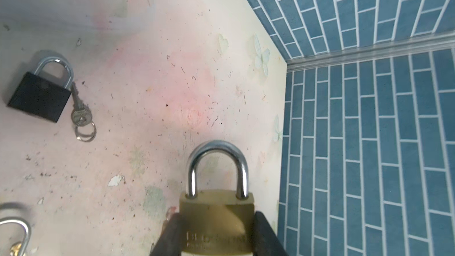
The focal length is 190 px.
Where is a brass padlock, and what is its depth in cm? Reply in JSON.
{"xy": [216, 211], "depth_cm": 8.6}
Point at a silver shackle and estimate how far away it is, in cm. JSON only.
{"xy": [201, 152], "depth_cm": 9.0}
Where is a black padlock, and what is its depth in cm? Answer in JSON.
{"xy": [40, 97], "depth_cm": 15.5}
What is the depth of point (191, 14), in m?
0.315
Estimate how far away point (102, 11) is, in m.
0.206
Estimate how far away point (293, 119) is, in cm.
71.0
